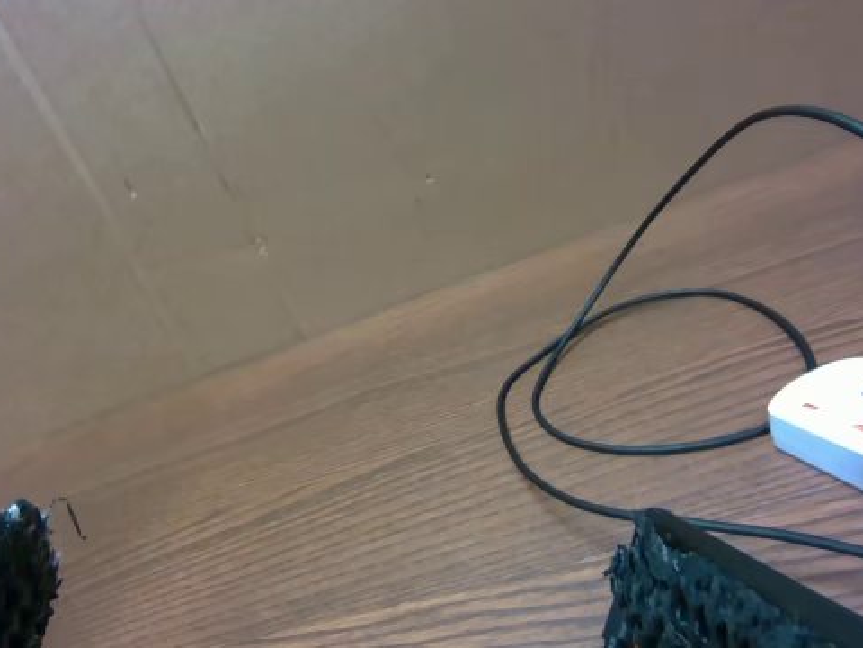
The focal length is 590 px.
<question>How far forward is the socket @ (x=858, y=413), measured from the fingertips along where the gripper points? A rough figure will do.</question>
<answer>About 15 centimeters.</answer>
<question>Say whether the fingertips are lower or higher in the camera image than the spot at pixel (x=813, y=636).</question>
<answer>Higher.</answer>
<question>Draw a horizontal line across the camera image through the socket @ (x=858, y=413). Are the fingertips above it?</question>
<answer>No.</answer>
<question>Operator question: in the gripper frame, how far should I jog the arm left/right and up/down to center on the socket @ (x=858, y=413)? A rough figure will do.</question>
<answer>23 centimeters right, 8 centimeters down.</answer>
